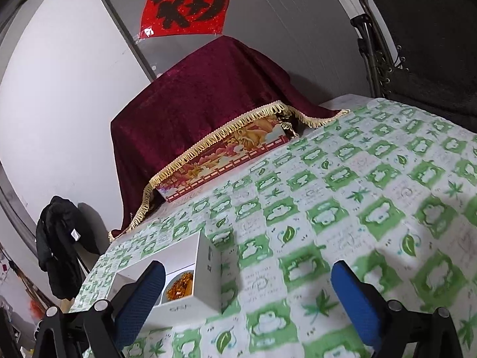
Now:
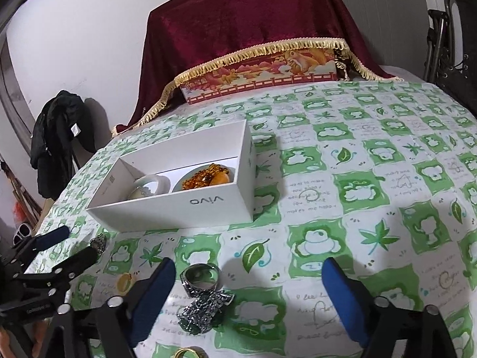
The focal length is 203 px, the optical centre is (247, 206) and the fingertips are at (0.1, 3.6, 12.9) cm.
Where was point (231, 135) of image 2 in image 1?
[191, 247]
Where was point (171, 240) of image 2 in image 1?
[168, 336]
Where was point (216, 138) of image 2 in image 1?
[184, 250]
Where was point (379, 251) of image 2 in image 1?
[320, 319]
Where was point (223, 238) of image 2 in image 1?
[202, 330]
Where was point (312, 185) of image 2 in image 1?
[261, 274]
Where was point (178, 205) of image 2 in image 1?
[163, 313]
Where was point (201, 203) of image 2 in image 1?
[178, 310]
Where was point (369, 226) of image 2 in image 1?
[310, 299]
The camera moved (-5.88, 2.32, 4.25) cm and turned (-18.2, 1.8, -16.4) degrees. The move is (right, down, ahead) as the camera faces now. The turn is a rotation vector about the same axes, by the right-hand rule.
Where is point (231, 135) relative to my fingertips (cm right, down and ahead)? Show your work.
Match in image 1: (191, 247)
Lens distortion: small
With the camera's turn undone = (191, 247) rotated by (18.2, -1.8, 16.4) degrees = (184, 164)
Parallax in x = 184 - 231 = -47 px
Pixels from centre = 184 - 247 = -63 px
Depth = (focal length · move right - pixels from centre · move ahead) / parallax = (203 · (-5.88) - (-63) · 4.25) / (-47) = (-1193.64 - (-267.75)) / (-47) = -925.89 / (-47) = 19.7 cm
Right of the camera ≈ -1.7 cm
Down from the camera ≈ -7.1 cm
From the fingertips = (right, down, depth) - fingertips = (-1.7, -7.1, 19.7) - (0.1, 3.6, 12.9) = (-1.8, -10.7, 6.8) cm
If I closed now, would that point be between the fingertips? no
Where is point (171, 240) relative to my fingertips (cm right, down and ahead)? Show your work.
Match in image 1: (168, 336)
Lens distortion: too large to triangulate
Depth ≈ 17.3 cm
Right of the camera ≈ -7.0 cm
Down from the camera ≈ 3.1 cm
From the fingertips = (right, down, depth) - fingertips = (-7.0, 3.1, 17.3) - (0.1, 3.6, 12.9) = (-7.1, -0.5, 4.4) cm
If I closed now, would that point be between the fingertips? no
